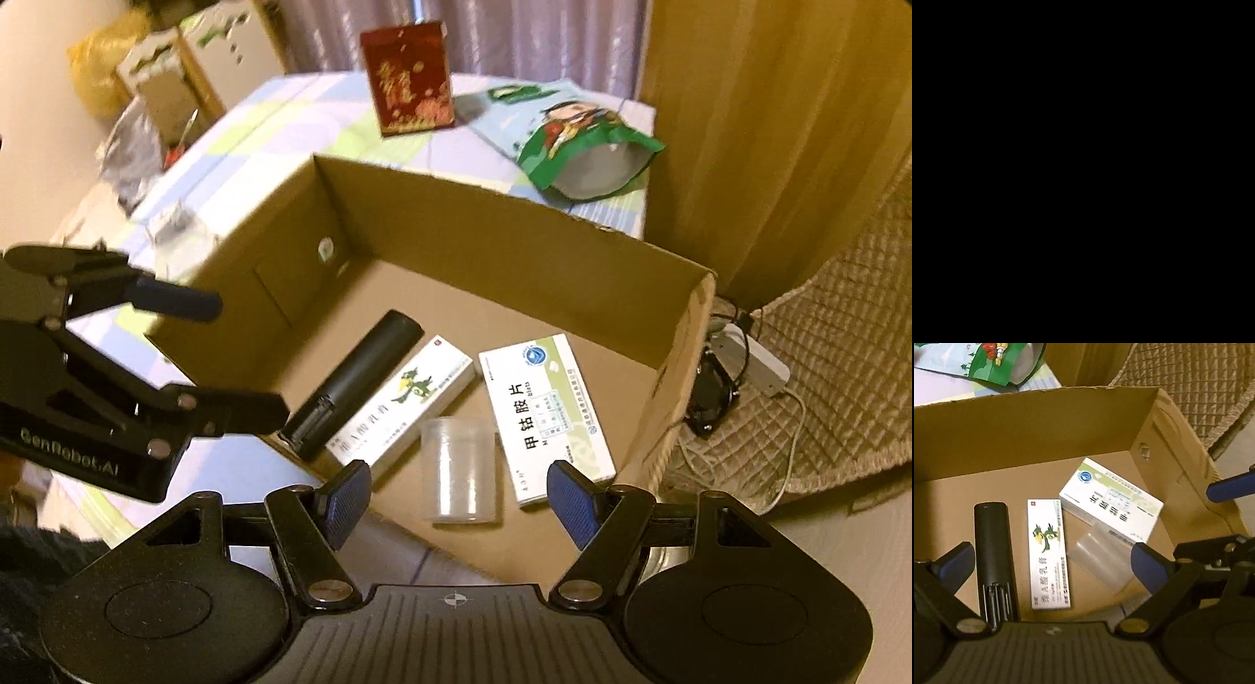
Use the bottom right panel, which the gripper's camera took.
Need to know how long the white medicine box located at (1111, 501) is before moving on. No need to be exact. 12 centimetres
Would a 7 centimetres slot accommodate the long white ointment box located at (1049, 554) widthwise? Yep
Which is farther out, the white medicine box located at (1111, 501) or the quilted chair located at (1205, 352)? The quilted chair
Work out which of the black remote located at (995, 557) and the green snack bag located at (985, 352) is closer to the camera. The black remote
What distance is there between the white medicine box located at (1111, 501) and the open cardboard box located at (1000, 427)? No need to be exact. 16 centimetres
